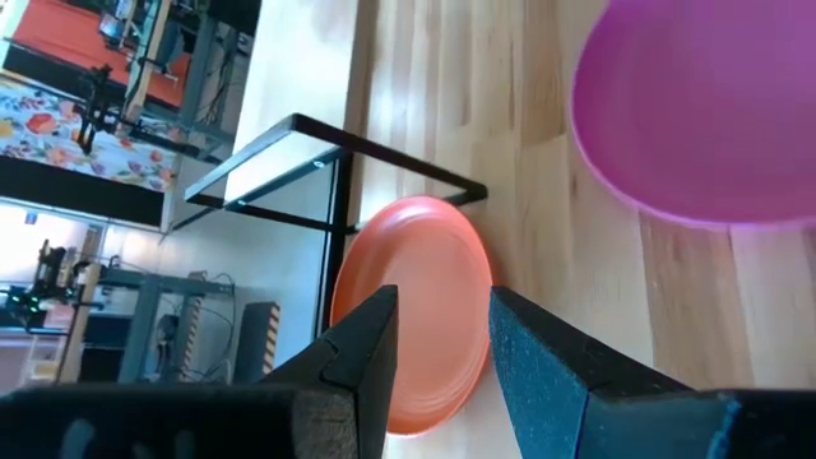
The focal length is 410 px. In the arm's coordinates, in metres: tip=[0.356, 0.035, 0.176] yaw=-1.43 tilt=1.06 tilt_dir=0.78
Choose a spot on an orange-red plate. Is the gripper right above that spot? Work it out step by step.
Orange-red plate: pixel (427, 293)
Spot straight below the gripper: (677, 362)
Error right in the image ≈ -0.179 m
Error up in the image ≈ 0.075 m
Image right, in the arm's axes = (cos(yaw), sin(yaw)) = (cos(-1.43), sin(-1.43)) = (0.140, -0.990)
Image up, in the arm's axes = (-sin(yaw), cos(yaw)) = (0.990, 0.140)
Move = error right × image right + error up × image up = -0.179 × (0.140, -0.990) + 0.075 × (0.990, 0.140) = (0.049, 0.188) m
Goal = tip + move = (0.356, 0.035) + (0.049, 0.188) = (0.405, 0.223) m
Distance to move = √(0.049² + 0.188²) = 0.194 m
Lined up (within 0.02 m)? 0.194 ≥ 0.02, so no
